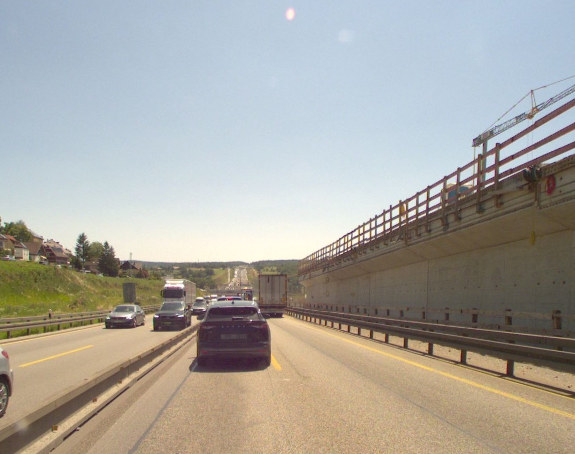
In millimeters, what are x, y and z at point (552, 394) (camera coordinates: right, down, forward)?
(4256, 2721, 7767)

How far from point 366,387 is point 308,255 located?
45467 millimetres

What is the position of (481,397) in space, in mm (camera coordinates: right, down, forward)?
(3005, 2666, 7359)

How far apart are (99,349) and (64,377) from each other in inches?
253

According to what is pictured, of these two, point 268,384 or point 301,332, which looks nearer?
point 268,384

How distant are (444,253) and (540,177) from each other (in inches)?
324

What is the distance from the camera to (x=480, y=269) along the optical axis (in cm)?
1903

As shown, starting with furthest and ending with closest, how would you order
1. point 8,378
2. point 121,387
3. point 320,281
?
1. point 320,281
2. point 121,387
3. point 8,378

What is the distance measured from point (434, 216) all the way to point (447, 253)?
1.91 m

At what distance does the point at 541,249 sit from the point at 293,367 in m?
9.44

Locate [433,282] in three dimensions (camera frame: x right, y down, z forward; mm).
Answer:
(6881, 2742, 23219)

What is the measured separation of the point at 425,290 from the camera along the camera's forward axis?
78.9ft

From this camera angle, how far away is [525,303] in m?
16.1

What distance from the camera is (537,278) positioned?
15585 mm

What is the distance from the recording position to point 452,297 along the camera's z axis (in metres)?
21.1

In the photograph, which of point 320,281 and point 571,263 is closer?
point 571,263

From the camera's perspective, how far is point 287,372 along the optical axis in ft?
32.1

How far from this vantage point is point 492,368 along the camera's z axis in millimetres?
10804

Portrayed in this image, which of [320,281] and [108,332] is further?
[320,281]

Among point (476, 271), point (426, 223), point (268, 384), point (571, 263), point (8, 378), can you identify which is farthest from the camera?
point (426, 223)

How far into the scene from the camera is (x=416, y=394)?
745 centimetres

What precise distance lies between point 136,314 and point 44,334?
7.77 metres

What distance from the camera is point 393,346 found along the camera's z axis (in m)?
16.0
